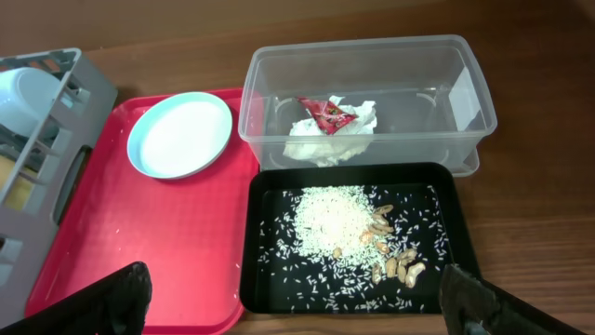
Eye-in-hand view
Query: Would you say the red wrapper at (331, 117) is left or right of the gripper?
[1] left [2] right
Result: 2
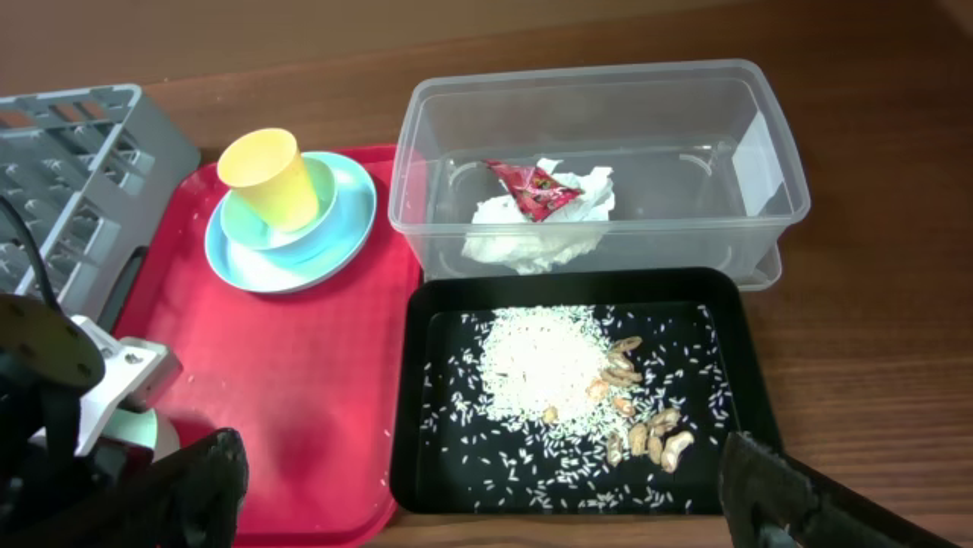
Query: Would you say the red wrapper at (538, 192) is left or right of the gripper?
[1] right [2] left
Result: 1
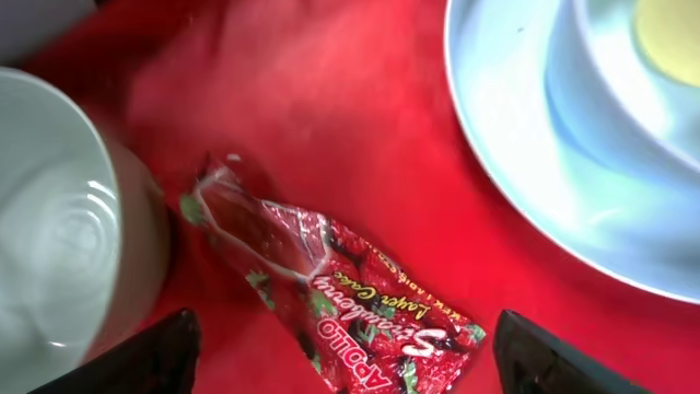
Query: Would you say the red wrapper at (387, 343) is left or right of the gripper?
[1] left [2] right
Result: 2
